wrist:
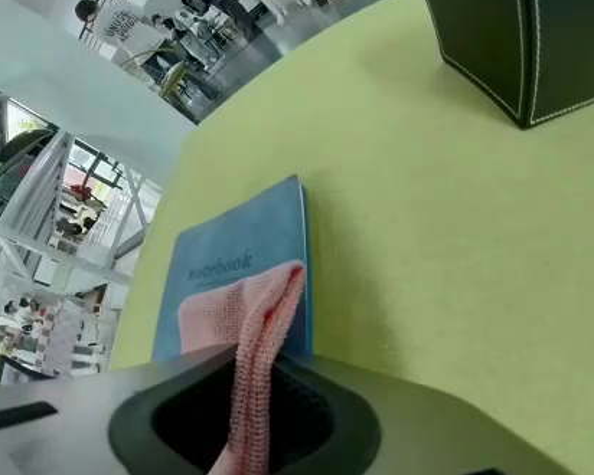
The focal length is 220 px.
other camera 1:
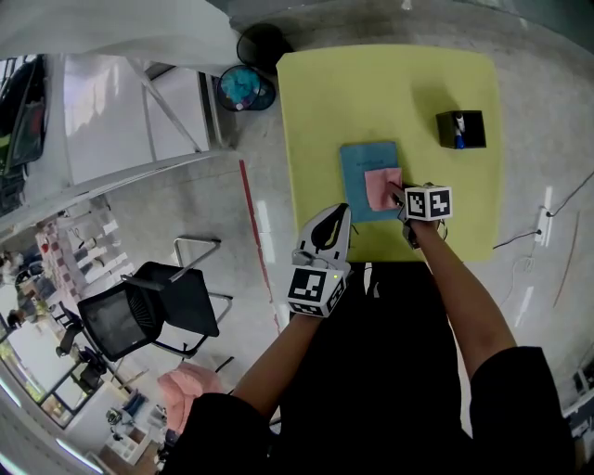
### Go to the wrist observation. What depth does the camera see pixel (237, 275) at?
Approximately 13.2 centimeters.

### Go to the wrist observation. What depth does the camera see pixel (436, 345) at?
It's roughly 7.4 centimeters from the lens.

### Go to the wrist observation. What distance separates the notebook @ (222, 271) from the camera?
I'd say 14.2 centimeters.

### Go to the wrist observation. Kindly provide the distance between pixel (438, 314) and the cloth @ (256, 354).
Somewhere around 7.6 centimeters.

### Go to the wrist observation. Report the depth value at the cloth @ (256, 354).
Maybe 8.8 centimeters.

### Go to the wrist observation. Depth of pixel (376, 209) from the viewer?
The depth is 11.1 centimeters.

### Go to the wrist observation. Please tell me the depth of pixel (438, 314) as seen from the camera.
Pixel (438, 314) sits about 7.8 centimeters away.

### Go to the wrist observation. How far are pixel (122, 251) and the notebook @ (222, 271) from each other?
Best guess: 243.5 centimeters.

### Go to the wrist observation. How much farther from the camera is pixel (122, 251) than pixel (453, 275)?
My estimate is 174.9 centimeters.

